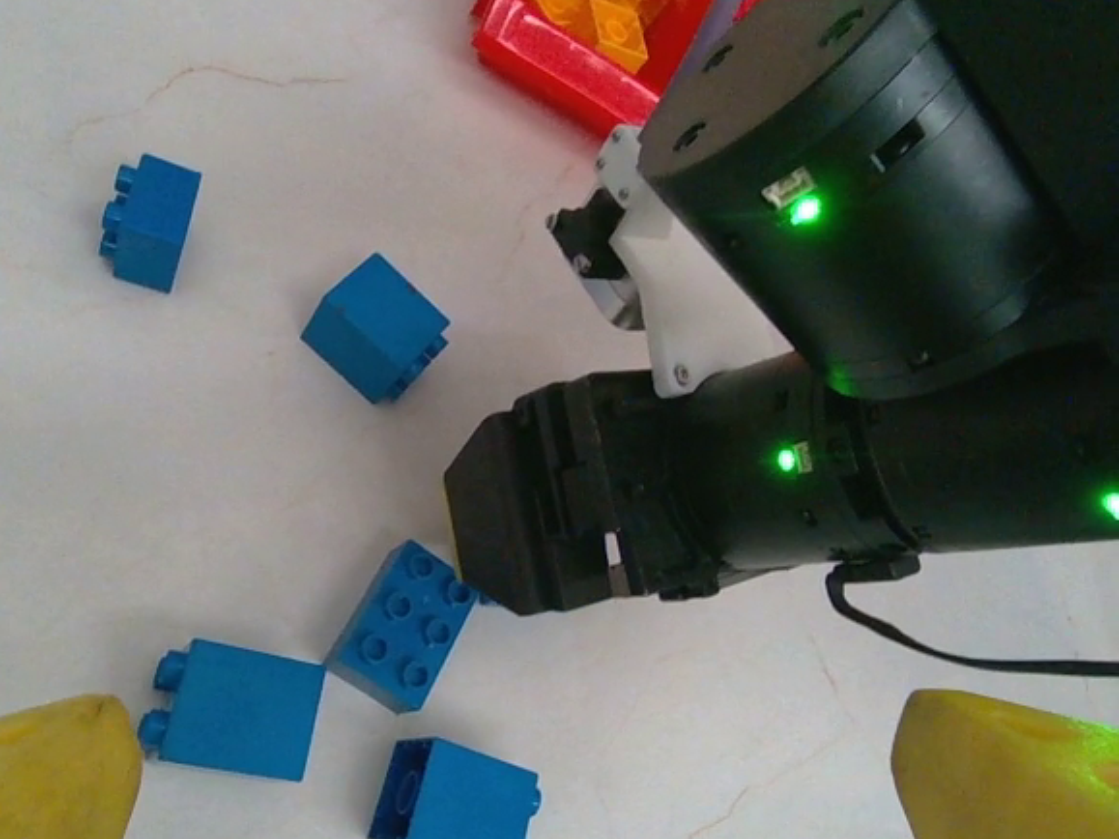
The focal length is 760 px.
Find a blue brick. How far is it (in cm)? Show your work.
Location: (244, 706)
Opposite edges: (173, 697), (311, 727)
Span in the image = sqrt((311 - 173)^2 + (727 - 697)^2) = 141 px
Real span: about 3.8 cm
Depth = focal length * real span / span in the image = 760 * 3.8 / 141 = 20.5 cm
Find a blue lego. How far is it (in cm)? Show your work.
Location: (145, 223)
Opposite edges: (129, 280), (162, 161)
Span in the image = sqrt((162 - 129)^2 + (280 - 161)^2) = 123 px
Real span: about 4.1 cm
Depth = focal length * real span / span in the image = 760 * 4.1 / 123 = 25.3 cm
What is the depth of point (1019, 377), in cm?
13.6
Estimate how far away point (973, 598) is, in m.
0.446
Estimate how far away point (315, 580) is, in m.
0.259
